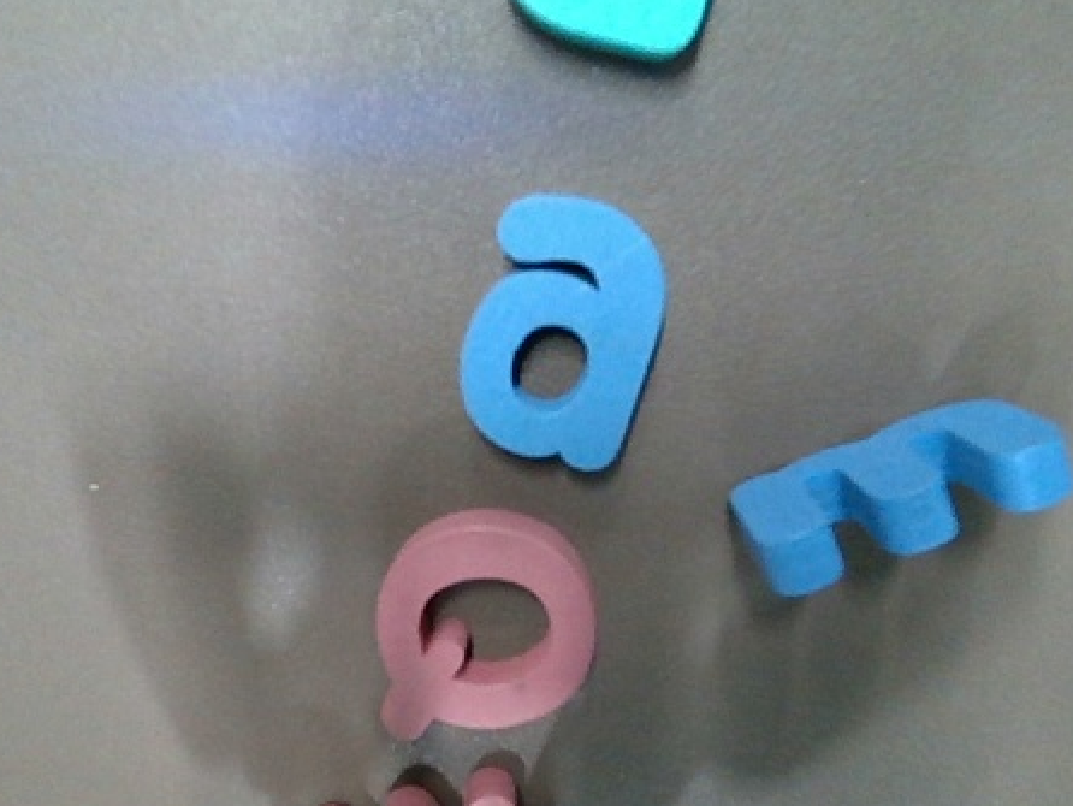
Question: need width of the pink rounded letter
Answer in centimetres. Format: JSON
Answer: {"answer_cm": 3.1}

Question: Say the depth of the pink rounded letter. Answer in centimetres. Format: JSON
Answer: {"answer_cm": 13.7}

